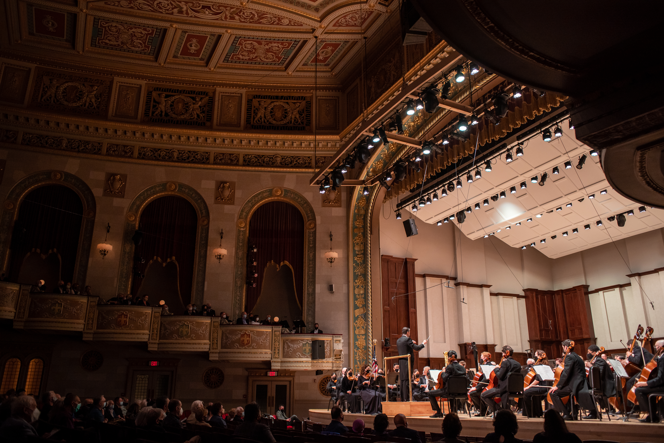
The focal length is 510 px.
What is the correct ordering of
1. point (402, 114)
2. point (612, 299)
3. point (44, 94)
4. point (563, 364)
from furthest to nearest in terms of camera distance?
point (612, 299), point (44, 94), point (402, 114), point (563, 364)

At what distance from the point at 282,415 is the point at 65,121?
11378 millimetres

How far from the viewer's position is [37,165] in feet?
52.5

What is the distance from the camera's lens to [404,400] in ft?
37.4

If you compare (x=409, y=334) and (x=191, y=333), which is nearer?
(x=191, y=333)

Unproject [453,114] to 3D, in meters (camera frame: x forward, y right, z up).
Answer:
(14.25, 3.41, 2.99)

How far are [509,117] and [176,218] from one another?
10.9 m

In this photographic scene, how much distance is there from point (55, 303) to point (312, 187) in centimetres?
860

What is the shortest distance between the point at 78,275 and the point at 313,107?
9.42 m

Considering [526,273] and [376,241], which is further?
[526,273]

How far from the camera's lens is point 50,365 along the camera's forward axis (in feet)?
48.3

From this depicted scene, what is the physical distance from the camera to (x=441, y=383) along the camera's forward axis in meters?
9.68

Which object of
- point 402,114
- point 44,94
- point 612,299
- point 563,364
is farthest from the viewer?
point 612,299

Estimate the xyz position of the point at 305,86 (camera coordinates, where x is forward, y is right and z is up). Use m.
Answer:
(18.28, -0.96, 4.83)

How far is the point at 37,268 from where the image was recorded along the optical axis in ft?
51.4

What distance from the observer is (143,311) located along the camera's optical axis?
565 inches

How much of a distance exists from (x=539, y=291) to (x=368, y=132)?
13.5m

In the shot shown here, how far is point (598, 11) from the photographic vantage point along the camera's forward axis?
3639mm

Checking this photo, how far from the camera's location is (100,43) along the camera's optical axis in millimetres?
16312

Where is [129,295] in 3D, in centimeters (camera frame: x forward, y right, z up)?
(1505, -598, -219)

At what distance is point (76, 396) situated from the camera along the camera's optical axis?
21.8 feet

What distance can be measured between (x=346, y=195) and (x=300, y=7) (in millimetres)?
6285

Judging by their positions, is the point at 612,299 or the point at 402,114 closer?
the point at 402,114
